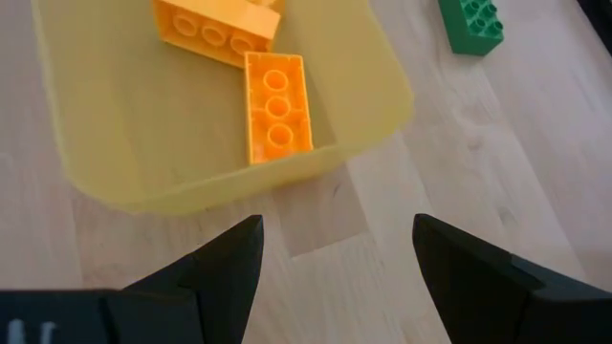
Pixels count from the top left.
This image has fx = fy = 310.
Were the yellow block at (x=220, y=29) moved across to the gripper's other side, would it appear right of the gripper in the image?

Yes

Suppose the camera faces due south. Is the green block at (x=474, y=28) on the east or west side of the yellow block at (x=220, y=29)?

West

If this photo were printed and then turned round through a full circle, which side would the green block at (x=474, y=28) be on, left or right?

Right

